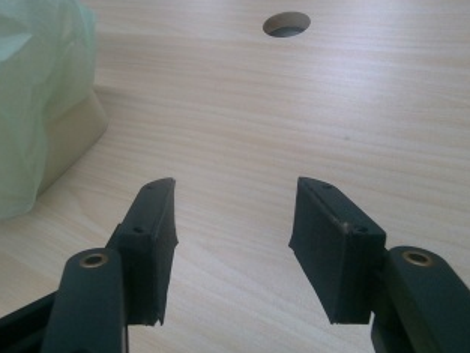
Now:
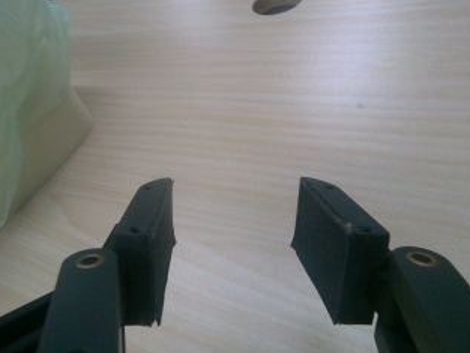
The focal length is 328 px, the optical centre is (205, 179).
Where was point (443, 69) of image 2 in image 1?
[421, 113]
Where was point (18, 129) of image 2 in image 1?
[45, 128]
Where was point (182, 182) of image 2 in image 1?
[186, 189]
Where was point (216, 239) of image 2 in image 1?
[212, 243]
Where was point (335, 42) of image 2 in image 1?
[333, 74]
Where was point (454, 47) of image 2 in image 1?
[433, 93]
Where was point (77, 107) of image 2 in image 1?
[96, 109]
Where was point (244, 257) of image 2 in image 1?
[233, 261]
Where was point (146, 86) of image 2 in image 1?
[159, 92]
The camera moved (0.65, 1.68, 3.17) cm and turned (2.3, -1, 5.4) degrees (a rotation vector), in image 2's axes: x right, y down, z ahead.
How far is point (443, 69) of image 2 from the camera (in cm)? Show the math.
In image 1: (421, 113)
Lens distortion: small
With the camera's turn undone = (421, 113) rotated by (-2.3, 1, -5.4) degrees = (421, 106)
Shift in y = 106 - 69 = 37 px
Pixels from centre = 106 - 179 = -73 px
Depth = (focal length × move down - pixels from centre × move ahead) / shift = (328 × 1.68 - (-73) × 3.17) / 37 = (551.04 - (-231.41)) / 37 = 782.45 / 37 = 21.1 cm
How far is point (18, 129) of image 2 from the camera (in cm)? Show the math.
In image 1: (45, 128)
Lens distortion: small
With the camera's turn undone = (45, 128) rotated by (-2.3, 1, -5.4) degrees = (49, 157)
Shift in x = 49 - 18 = 31 px
Pixels from centre = 49 - 205 = -156 px
Depth = (focal length × move right - pixels from centre × move ahead) / shift = (328 × 0.65 - (-156) × 3.17) / 31 = (213.2 - (-494.52)) / 31 = 707.72 / 31 = 22.8 cm
